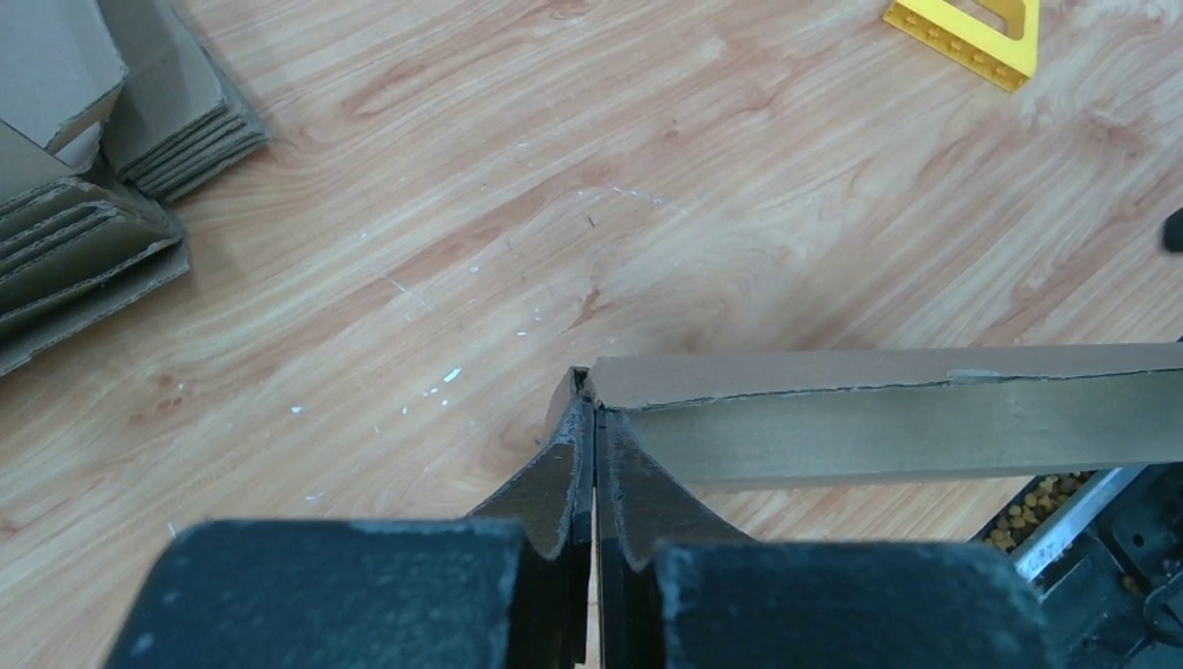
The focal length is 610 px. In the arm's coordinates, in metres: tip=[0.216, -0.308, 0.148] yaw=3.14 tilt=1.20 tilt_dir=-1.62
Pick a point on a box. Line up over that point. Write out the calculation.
Box: pixel (894, 418)
Spot straight below the gripper: (561, 467)
Offset right in the image ≈ 0.076 m
Offset up in the image ≈ -0.001 m
Image right, in the arm's axes = (cos(yaw), sin(yaw)) = (cos(3.14), sin(3.14)) = (-1.000, 0.002)
Image up, in the arm's axes = (-sin(yaw), cos(yaw)) = (-0.002, -1.000)
Move = offset right × image right + offset up × image up = 0.076 × (-1.000, 0.002) + (-0.001) × (-0.002, -1.000) = (-0.076, 0.001) m
Target = tip + move = (0.216, -0.308) + (-0.076, 0.001) = (0.140, -0.307) m
Length of the move = √((-0.076)² + 0.001²) = 0.076 m
Lined up before the move (within 0.02 m)? 0.076 ≥ 0.02, so no
